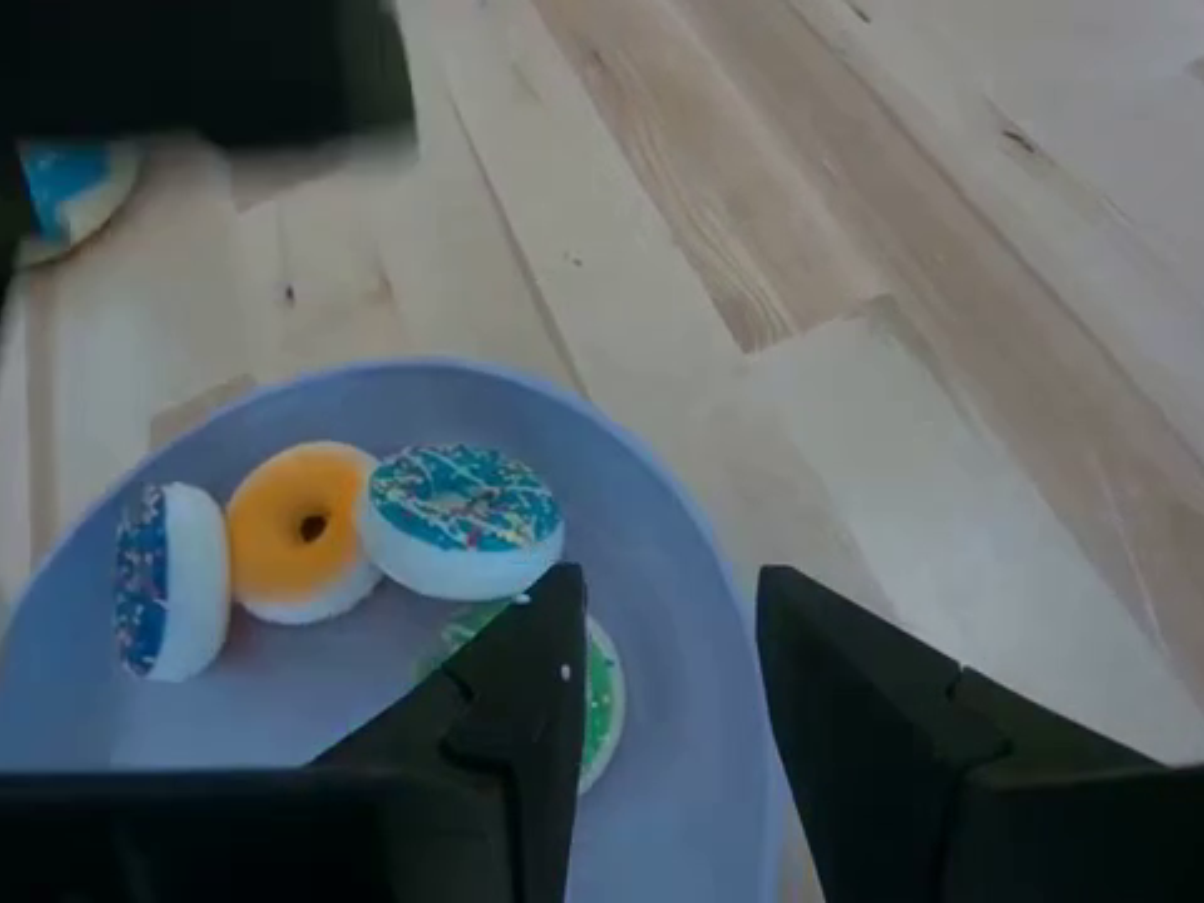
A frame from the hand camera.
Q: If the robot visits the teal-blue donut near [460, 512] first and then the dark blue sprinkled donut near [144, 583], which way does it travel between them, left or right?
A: left
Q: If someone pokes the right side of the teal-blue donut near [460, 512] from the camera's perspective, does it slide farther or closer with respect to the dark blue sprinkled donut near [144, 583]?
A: closer
